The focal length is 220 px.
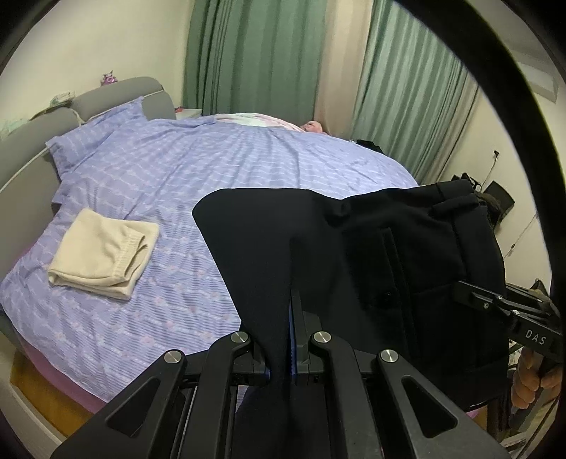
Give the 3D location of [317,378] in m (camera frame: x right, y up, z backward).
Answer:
(0.014, -0.051, -0.067)

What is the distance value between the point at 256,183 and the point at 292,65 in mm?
1757

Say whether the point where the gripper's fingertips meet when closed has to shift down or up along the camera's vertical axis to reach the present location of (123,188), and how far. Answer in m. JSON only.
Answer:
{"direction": "up", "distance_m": 0.215}

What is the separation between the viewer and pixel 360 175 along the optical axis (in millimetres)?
1109

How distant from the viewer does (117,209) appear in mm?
571

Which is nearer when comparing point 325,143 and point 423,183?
point 325,143

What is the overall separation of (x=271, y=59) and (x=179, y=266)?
220.1cm

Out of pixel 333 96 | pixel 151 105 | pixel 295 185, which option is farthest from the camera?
pixel 333 96

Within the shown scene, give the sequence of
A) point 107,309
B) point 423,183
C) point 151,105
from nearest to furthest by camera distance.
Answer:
point 107,309 → point 151,105 → point 423,183

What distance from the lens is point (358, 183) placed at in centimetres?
102.9

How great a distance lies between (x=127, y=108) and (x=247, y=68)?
143.6 cm

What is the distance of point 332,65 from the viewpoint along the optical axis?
1.589m

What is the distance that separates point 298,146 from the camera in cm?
121.6

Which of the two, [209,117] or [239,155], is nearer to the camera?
[239,155]

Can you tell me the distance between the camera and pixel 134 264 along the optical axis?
1.545ft

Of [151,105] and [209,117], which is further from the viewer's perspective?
[209,117]

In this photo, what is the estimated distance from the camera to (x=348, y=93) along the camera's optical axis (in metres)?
1.777

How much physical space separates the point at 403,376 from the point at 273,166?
99.5 centimetres

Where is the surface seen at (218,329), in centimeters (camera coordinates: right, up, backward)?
(-13.1, -19.5, -42.7)

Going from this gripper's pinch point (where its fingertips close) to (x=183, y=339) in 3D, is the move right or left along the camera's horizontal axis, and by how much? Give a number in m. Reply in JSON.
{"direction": "left", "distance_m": 0.204}

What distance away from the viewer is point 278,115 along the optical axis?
2.096m

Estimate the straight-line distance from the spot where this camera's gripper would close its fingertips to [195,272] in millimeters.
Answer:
444

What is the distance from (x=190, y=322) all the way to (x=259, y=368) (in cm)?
42.3

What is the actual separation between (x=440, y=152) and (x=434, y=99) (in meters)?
0.711

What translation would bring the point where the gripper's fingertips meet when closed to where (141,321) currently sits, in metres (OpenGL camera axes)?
(-0.311, -0.153, -0.263)

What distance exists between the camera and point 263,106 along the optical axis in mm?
2027

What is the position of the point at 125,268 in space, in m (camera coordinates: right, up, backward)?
(-0.372, -0.072, -0.424)
